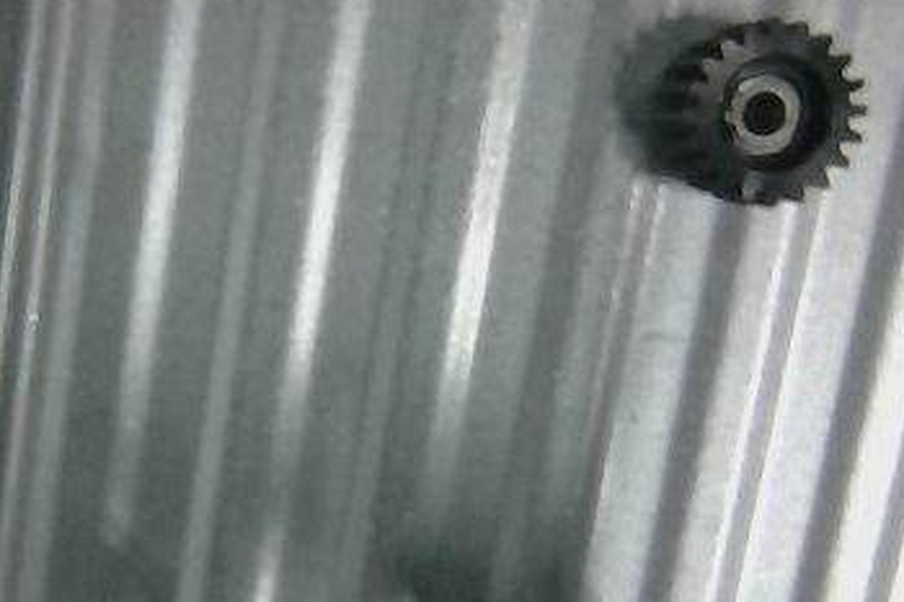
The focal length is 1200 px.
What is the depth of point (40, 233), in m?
0.148
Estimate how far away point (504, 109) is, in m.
0.148
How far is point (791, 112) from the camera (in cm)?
14.0
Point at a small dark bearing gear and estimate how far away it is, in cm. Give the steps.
Position in the image: (752, 112)
Edge pixels: (670, 65), (841, 150)
Apparent span = √((841 - 670)² + (150 - 65)²) = 191 px
Actual span ≈ 2.2 cm
Distance = focal length · actual span / apparent span = 1200 · 2.2 / 191 = 13.8 cm
